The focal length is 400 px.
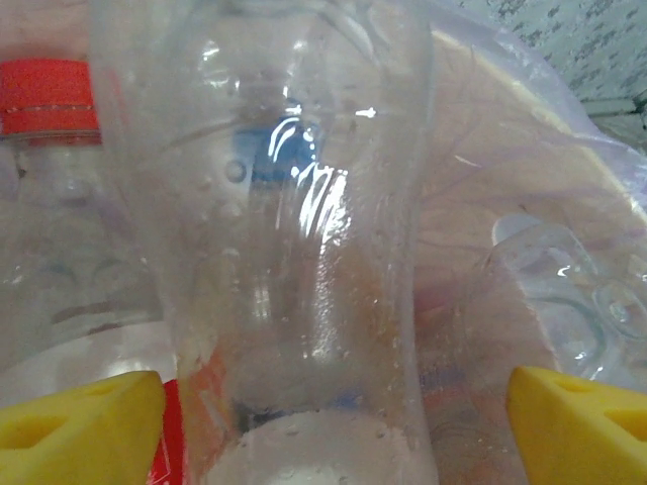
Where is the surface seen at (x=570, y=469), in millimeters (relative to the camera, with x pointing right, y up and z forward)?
(43, -41, 70)

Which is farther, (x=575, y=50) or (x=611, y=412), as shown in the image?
(x=575, y=50)

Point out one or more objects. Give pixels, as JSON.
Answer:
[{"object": "pink bag", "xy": [526, 192]}, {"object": "clear bottle", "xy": [303, 232]}, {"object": "red cap", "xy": [49, 96]}]

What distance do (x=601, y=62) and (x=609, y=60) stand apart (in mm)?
11

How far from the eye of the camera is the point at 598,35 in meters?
0.452

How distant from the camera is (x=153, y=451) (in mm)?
90

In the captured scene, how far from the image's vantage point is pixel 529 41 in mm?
427

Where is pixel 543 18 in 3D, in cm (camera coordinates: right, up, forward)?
(21.7, 22.6, 39.5)

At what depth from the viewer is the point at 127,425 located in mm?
79

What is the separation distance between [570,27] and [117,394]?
1.733 feet

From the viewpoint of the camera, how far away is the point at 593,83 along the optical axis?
0.564 m

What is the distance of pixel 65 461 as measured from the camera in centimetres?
6.1

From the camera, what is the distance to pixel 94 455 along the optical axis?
6.8 cm

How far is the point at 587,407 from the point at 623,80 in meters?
0.696

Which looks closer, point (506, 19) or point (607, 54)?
point (506, 19)

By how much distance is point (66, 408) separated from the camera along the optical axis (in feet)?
0.235

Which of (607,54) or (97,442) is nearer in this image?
(97,442)
